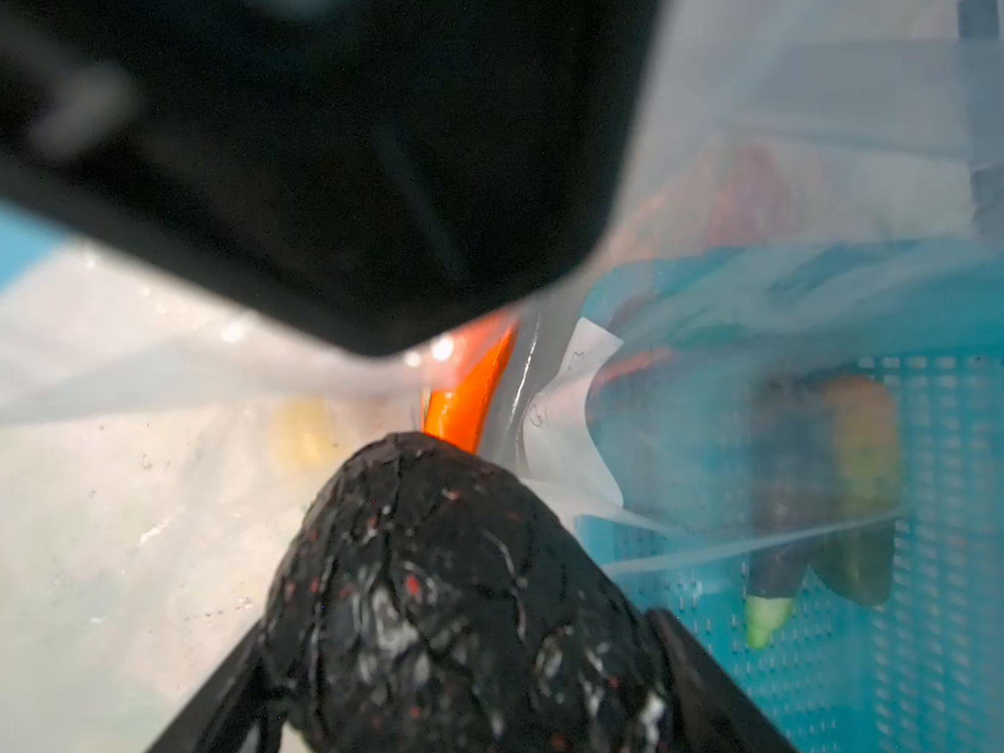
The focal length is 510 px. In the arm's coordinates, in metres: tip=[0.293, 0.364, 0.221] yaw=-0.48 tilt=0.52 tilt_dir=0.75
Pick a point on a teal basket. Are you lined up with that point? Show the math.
Teal basket: at (949, 681)
Going straight down, the gripper lands at: (450, 638)
Error right in the image ≈ 0.325 m
Error up in the image ≈ -0.128 m
Image right, in the arm's axes = (cos(yaw), sin(yaw)) = (cos(-0.48), sin(-0.48)) = (0.887, -0.462)
Image up, in the arm's axes = (-sin(yaw), cos(yaw)) = (0.462, 0.887)
Move = error right × image right + error up × image up = 0.325 × (0.887, -0.462) + (-0.128) × (0.462, 0.887) = (0.229, -0.264) m
Goal = tip + move = (0.293, 0.364) + (0.229, -0.264) = (0.522, 0.100) m
Distance to move = √(0.229² + (-0.264)²) = 0.349 m
Lined up (within 0.02 m)? 0.349 ≥ 0.02, so no
